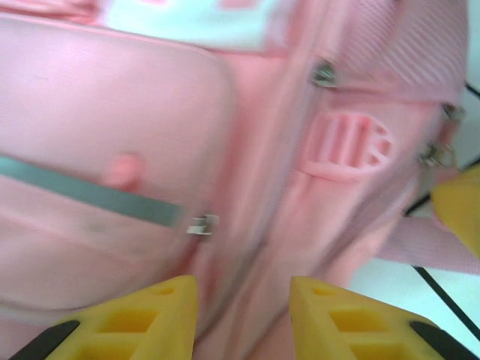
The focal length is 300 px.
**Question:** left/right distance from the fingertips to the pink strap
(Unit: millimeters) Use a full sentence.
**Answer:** In the left-right direction, the pink strap is displaced from the claw by 92 mm to the right.

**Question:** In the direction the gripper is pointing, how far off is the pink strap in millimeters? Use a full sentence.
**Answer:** Along where the gripper points, the separation between its tips and the pink strap is 55 mm.

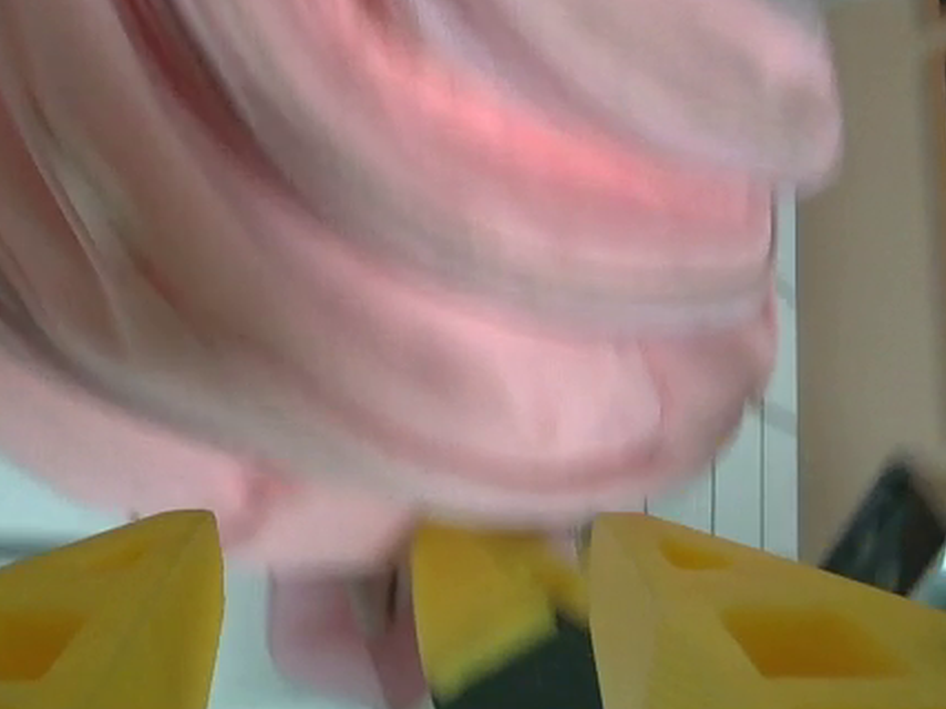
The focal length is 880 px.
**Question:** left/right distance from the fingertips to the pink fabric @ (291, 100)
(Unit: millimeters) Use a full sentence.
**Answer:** In the left-right direction, the pink fabric @ (291, 100) is displaced from the claw by 15 mm to the left.

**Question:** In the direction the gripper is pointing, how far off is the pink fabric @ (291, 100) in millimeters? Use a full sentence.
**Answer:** Along where the gripper points, the separation between its tips and the pink fabric @ (291, 100) is 43 mm.

